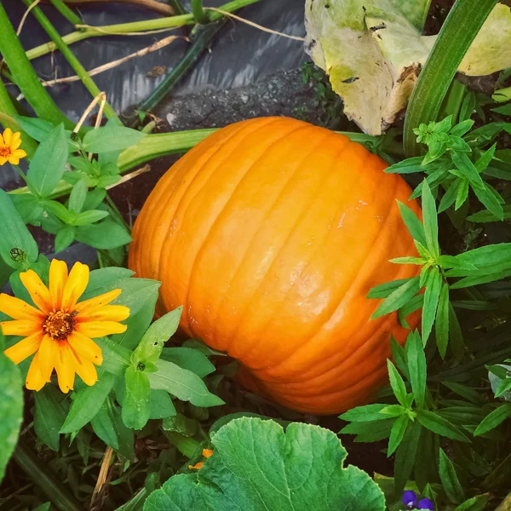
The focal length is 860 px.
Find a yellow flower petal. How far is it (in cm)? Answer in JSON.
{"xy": [100, 328], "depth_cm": 49.9}
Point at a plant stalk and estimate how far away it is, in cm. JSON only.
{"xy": [182, 65], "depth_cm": 91.4}
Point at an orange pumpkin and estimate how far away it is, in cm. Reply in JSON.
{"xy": [280, 258], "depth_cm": 64.9}
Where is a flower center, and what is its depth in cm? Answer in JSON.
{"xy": [60, 324], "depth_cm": 50.2}
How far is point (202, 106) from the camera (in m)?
0.912
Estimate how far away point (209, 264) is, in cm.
66.6
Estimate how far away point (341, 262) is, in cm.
64.8
